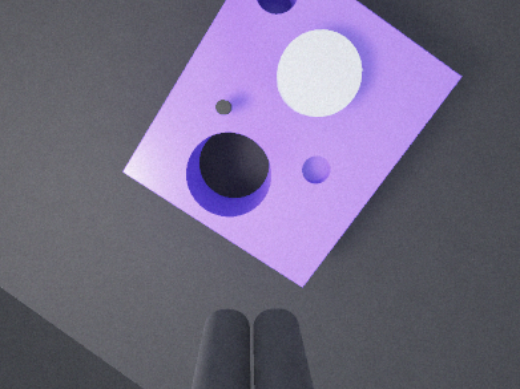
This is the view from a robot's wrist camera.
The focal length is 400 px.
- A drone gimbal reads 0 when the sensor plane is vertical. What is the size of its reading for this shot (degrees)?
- 78°.
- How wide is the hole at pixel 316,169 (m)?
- 0.017 m.
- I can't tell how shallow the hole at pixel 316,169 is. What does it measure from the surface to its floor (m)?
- 0.010 m.
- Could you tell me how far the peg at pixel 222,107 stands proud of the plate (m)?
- 0.017 m.
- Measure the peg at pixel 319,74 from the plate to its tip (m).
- 0.015 m.
